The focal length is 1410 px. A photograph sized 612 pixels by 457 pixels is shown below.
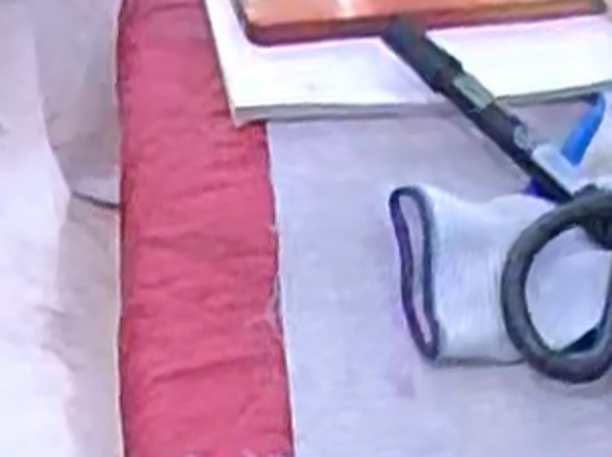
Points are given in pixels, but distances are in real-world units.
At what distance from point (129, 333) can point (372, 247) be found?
0.089 meters

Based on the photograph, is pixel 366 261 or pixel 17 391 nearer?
pixel 366 261

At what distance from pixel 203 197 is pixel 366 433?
0.120m

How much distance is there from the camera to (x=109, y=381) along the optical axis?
42.77 inches

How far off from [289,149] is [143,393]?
12.4cm

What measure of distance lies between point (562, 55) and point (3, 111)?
0.755 m

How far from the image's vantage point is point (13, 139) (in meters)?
1.230

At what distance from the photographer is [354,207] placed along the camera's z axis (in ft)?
1.667

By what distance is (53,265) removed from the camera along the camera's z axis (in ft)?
3.753

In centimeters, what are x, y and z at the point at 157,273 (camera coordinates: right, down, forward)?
(-5.2, 1.6, 49.0)

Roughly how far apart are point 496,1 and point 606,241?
142 millimetres

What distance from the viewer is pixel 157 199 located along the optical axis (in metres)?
0.521

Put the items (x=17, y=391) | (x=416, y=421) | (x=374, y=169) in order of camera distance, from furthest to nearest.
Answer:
(x=17, y=391) → (x=374, y=169) → (x=416, y=421)

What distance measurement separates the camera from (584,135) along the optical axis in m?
0.536

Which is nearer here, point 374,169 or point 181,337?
point 181,337

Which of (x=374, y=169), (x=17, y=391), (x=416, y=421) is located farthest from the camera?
(x=17, y=391)

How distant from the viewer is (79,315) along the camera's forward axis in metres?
1.102

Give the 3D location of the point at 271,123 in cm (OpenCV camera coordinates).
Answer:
(-1.3, -4.0, 54.3)

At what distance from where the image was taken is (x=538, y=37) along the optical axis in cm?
58.1

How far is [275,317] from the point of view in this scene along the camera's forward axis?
0.475 m

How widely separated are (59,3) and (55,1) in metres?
0.013

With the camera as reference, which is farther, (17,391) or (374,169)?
(17,391)

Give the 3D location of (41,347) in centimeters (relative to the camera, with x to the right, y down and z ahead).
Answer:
(-20.5, 9.2, 108.4)
